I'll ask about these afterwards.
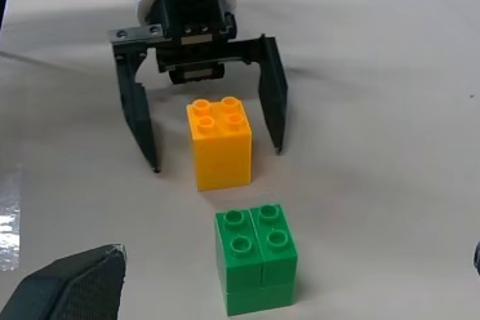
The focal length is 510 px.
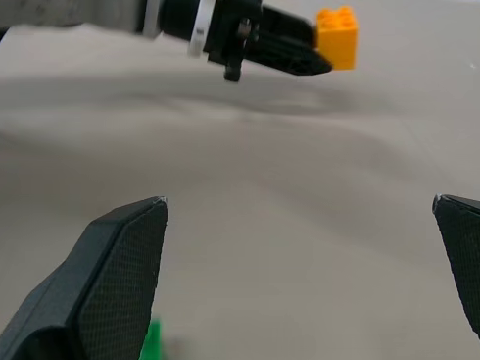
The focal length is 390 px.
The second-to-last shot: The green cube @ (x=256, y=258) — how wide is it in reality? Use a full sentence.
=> Width-wise, the green cube @ (x=256, y=258) comes in at 0.033 m.
